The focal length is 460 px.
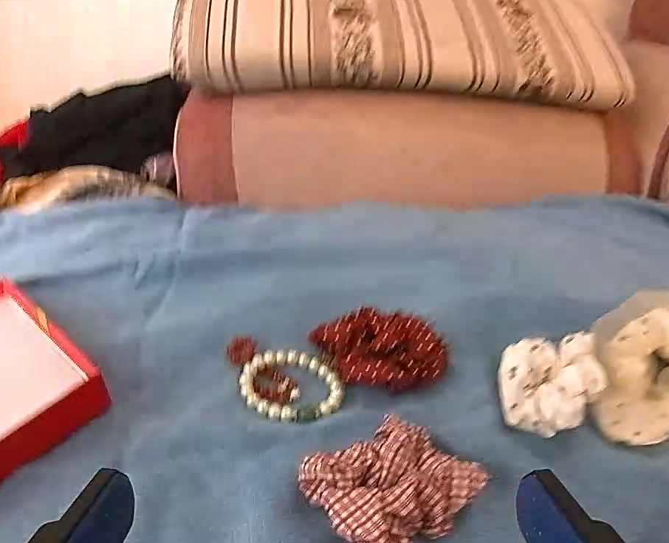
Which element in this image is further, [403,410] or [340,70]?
[340,70]

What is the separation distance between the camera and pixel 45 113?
2.437 ft

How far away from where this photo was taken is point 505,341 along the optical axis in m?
0.357

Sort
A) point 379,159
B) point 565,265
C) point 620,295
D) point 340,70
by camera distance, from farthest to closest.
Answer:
point 379,159 → point 340,70 → point 565,265 → point 620,295

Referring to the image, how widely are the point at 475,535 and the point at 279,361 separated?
18.9 cm

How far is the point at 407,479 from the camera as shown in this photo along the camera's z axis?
0.689ft

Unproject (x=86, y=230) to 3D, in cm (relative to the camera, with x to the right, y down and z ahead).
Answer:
(-34.1, -6.7, 56.0)

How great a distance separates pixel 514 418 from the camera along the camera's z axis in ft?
0.896

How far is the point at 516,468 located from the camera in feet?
0.787

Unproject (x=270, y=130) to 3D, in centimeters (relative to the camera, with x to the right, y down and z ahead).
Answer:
(-9.3, -21.1, 65.0)

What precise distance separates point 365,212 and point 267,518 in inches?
18.37

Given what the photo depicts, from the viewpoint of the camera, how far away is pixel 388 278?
1.459 ft

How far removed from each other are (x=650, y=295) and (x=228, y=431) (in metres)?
0.322

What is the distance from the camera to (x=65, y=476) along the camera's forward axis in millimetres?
224

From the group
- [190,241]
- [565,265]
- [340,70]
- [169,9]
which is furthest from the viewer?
[169,9]

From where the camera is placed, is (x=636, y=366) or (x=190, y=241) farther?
(x=190, y=241)

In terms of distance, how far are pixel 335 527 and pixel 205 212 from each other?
506 mm

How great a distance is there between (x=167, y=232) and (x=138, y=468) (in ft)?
1.257

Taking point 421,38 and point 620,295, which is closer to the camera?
point 620,295

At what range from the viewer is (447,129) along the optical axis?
66.1 cm

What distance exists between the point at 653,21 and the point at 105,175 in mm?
1155

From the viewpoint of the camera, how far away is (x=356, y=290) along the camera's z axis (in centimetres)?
42.1

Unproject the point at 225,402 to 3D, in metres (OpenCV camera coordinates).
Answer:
(-0.076, 0.089, 0.297)
